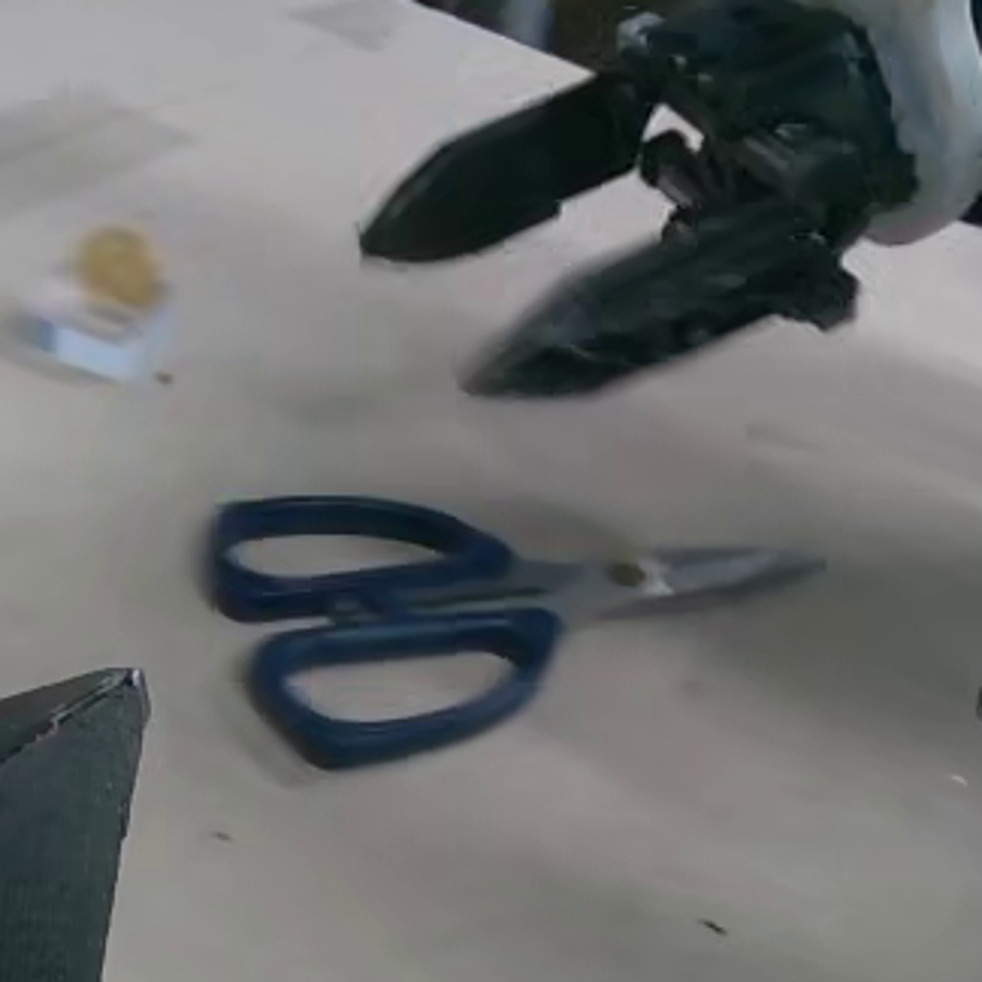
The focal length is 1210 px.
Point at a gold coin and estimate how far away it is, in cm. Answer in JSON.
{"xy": [116, 267], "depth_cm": 31.9}
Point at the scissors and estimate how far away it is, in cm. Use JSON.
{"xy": [472, 593], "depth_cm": 28.5}
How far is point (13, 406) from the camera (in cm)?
29.5
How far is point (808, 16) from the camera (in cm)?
24.6
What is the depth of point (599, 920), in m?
0.226
